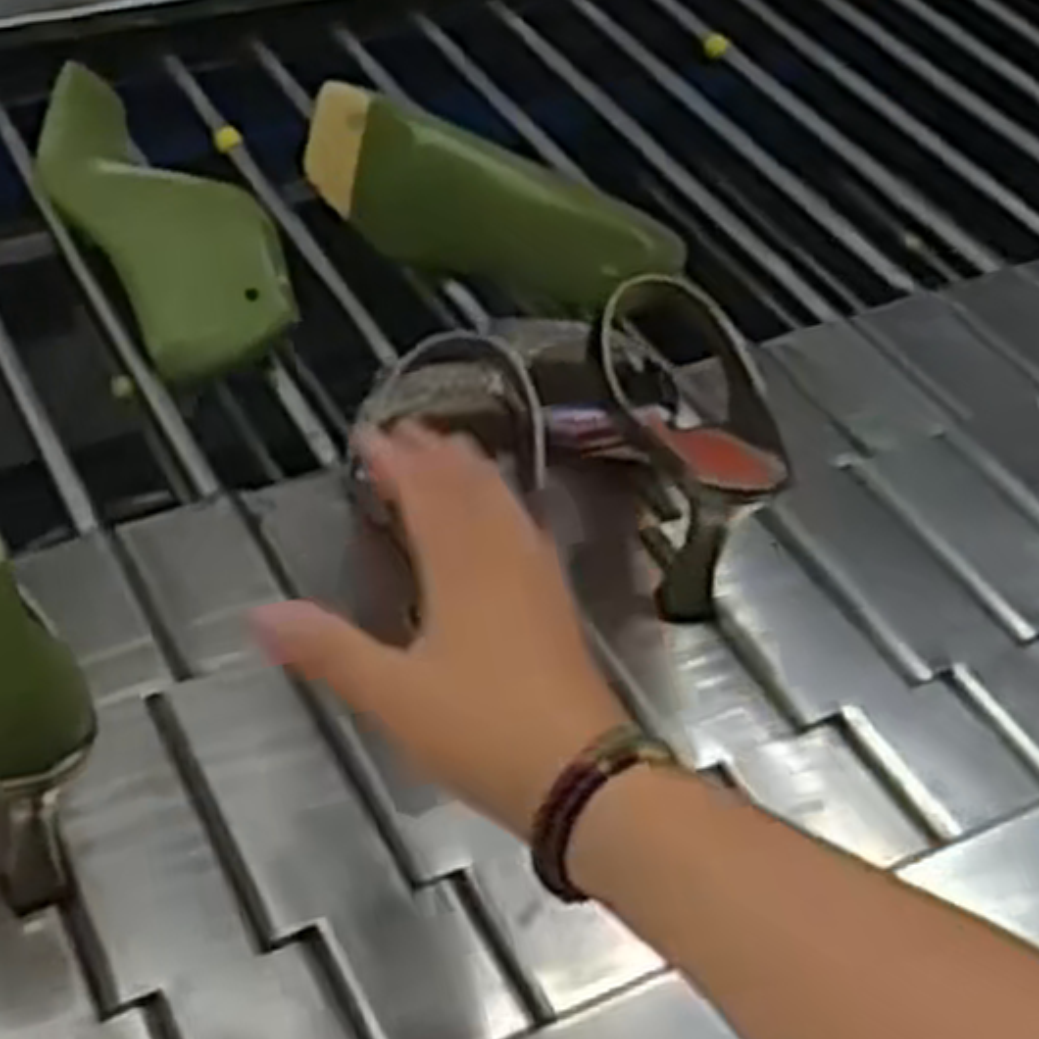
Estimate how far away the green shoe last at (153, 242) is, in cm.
88.2
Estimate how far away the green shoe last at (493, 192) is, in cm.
89.8
